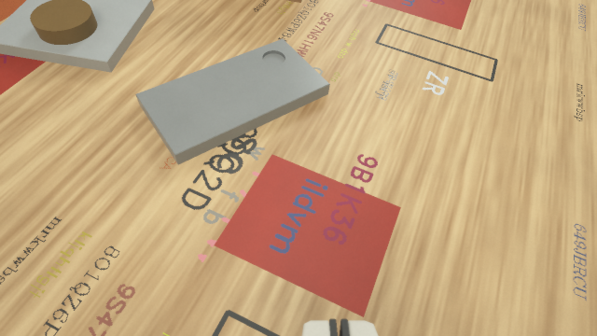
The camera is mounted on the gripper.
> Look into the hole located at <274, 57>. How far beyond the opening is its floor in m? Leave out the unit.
0.003
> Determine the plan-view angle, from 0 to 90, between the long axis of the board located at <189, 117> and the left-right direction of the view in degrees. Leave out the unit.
36
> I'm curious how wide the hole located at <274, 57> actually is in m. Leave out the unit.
0.018
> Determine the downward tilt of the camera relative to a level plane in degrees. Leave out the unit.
55
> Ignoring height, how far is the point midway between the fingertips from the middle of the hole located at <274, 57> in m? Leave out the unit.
0.226
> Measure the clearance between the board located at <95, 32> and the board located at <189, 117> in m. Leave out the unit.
0.044
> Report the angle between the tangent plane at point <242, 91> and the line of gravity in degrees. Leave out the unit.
90
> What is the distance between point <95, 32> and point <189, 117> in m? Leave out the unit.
0.125
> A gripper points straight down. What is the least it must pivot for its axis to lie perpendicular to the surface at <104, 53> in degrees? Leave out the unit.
1
